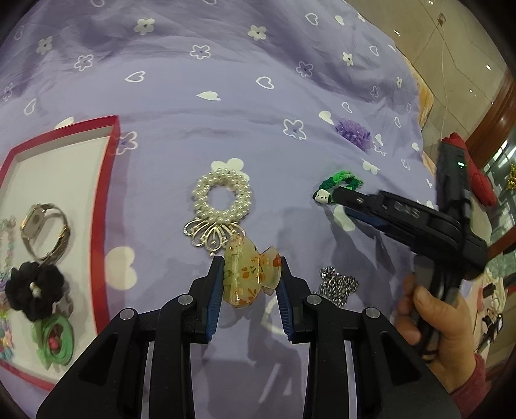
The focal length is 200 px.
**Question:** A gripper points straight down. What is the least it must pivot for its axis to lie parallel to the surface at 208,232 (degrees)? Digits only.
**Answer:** 86

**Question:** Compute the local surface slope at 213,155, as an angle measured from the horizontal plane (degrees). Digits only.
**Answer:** 0

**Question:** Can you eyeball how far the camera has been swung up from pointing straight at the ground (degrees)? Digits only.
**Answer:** 35

